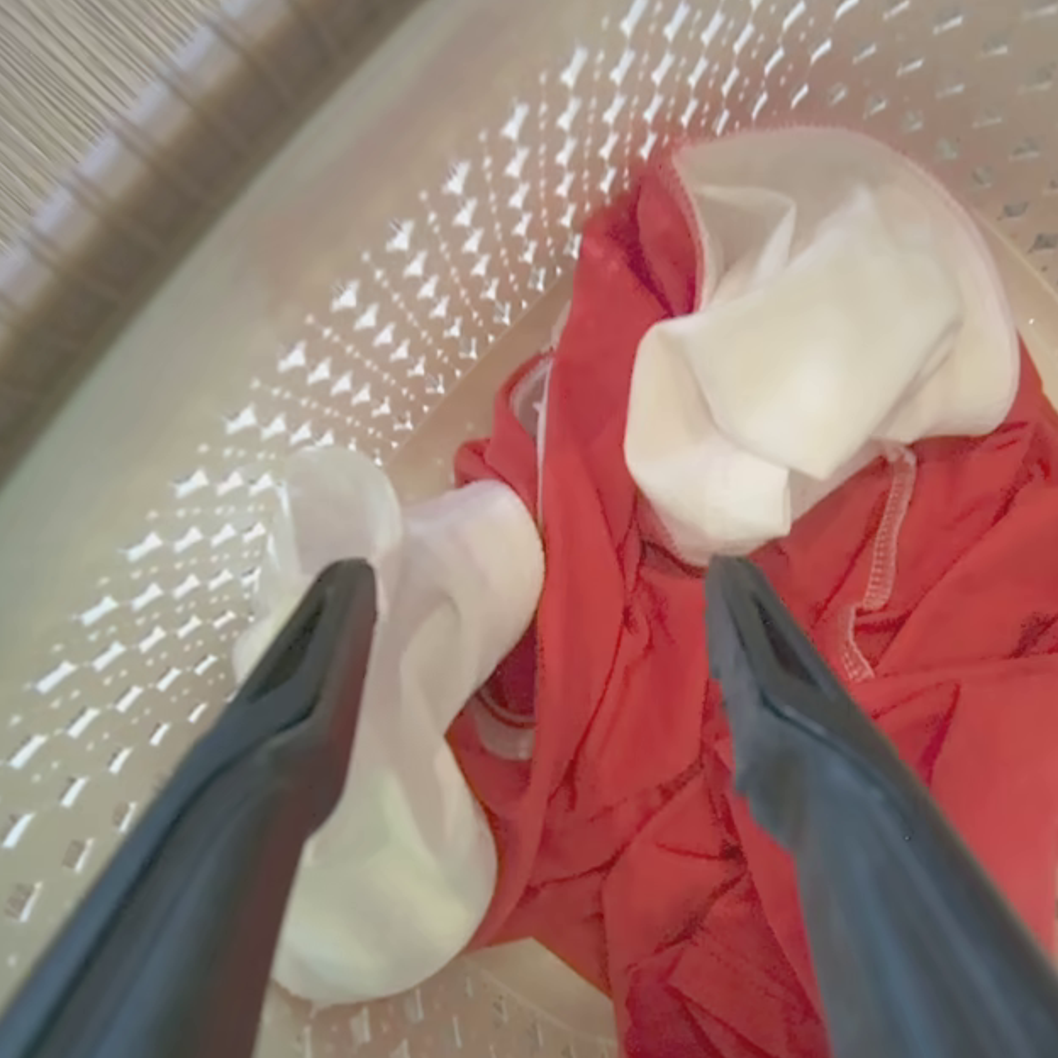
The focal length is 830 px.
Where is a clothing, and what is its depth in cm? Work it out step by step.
Location: (395, 877)
Edges: (328, 1002), (404, 511)
Size in pixels = √((404 − 328)² + (1002 − 511)²) = 497 px
Actual size ≈ 9.7 cm
Depth = focal length × actual size / size in pixels = 830 × 9.7 / 497 = 16.2 cm
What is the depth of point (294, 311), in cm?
11.2
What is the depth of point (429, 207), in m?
0.124
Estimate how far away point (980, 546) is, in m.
0.210
